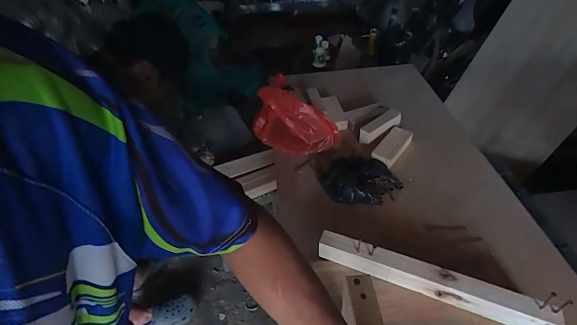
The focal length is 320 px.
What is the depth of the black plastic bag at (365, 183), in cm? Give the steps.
Edge pixels: (319, 182), (403, 183)
Real size ≈ 21.6 cm
Size in the image = √((403 − 319)² + (183 − 182)²) = 84 px
Depth = focal length × real size ÷ size in the image = 320 × 21.6 ÷ 84 = 82.3 cm
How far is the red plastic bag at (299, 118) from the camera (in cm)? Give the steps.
Edge pixels: (259, 88), (325, 150)
Real size ≈ 25.9 cm
Size in the image = √((325 − 259)² + (150 − 88)²) = 91 px
Depth = focal length × real size ÷ size in the image = 320 × 25.9 ÷ 91 = 91.1 cm
